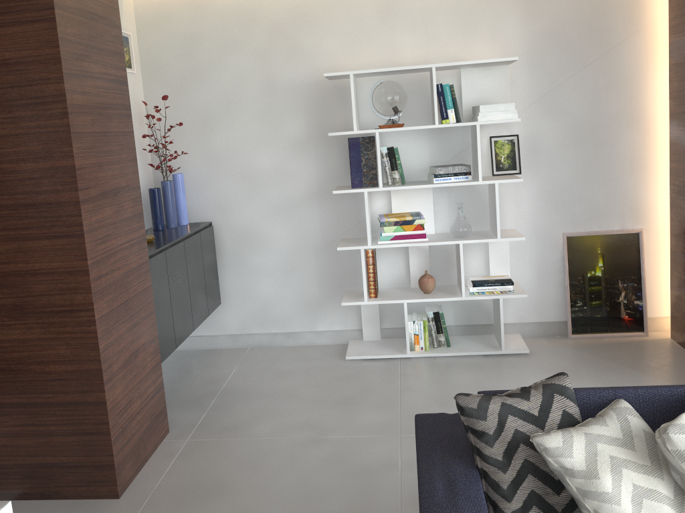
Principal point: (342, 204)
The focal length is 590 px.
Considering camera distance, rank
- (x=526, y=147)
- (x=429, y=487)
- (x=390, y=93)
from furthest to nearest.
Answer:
(x=526, y=147), (x=390, y=93), (x=429, y=487)

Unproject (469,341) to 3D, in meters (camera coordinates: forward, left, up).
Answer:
(3.89, -0.83, -0.91)

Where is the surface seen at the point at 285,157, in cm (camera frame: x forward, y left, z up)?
(397, 38, 31)

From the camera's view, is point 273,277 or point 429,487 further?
point 273,277

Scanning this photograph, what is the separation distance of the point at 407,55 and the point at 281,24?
845 millimetres

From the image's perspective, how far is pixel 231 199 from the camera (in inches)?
159

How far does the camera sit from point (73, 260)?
2370 mm

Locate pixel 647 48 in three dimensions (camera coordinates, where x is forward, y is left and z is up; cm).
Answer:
(367, -189, 97)

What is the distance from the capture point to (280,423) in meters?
3.04

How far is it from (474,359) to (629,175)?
1534 millimetres

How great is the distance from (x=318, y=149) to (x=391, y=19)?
96 centimetres

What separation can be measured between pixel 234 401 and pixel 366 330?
1.08m

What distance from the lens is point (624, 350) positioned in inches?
143

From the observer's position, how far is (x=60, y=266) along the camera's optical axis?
2377mm

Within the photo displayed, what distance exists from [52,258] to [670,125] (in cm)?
345

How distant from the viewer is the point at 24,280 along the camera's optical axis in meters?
2.40

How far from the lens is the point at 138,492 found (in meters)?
2.53

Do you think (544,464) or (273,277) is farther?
(273,277)

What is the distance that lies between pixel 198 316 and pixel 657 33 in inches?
132

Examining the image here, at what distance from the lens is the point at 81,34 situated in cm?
242

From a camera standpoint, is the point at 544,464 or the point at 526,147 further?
the point at 526,147

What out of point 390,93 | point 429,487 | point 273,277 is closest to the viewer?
point 429,487

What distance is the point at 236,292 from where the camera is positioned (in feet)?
13.5
